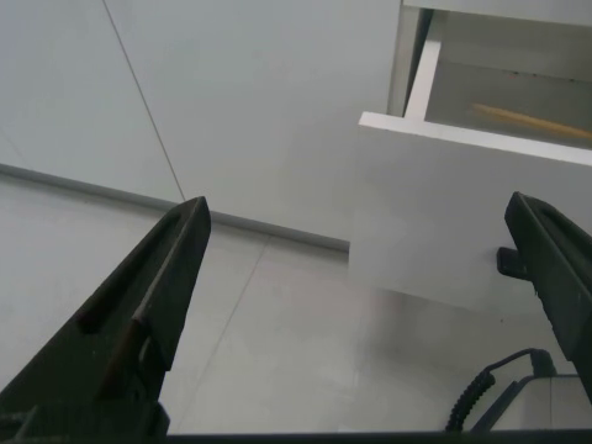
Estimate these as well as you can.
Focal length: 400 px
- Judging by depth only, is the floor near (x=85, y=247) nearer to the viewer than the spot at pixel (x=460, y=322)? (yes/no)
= no
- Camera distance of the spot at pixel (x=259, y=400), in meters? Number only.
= 0.706
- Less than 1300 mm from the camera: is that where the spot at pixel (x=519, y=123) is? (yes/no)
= yes
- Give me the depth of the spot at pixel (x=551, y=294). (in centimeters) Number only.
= 9.9
